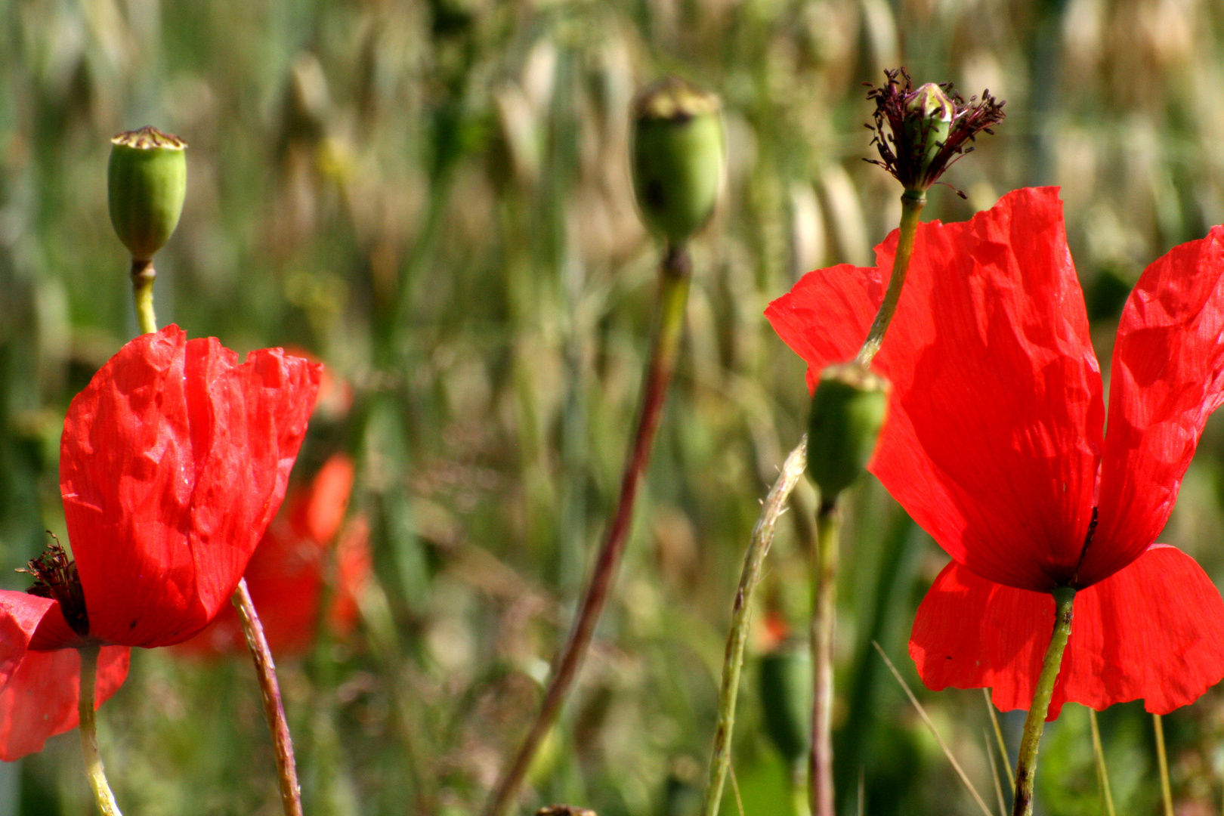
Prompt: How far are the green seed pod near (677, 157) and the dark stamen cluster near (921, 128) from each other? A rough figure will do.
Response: 3 centimetres

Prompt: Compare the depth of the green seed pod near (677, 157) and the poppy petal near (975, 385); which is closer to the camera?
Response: the green seed pod

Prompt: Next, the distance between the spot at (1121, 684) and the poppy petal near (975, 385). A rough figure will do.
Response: 4 centimetres

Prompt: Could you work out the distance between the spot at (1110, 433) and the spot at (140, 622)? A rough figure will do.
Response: 11 centimetres

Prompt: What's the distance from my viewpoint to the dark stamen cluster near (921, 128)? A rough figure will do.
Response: 19 centimetres

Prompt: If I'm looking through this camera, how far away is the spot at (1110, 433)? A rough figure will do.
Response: 22 centimetres

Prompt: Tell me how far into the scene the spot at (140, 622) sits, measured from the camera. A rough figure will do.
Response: 21 centimetres

